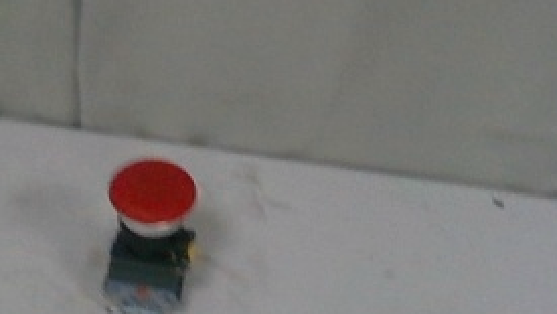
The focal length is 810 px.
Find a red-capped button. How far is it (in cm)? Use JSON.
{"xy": [150, 191], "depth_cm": 35.2}
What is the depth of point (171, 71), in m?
0.44
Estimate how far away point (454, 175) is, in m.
0.47
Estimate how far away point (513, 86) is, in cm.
40.9
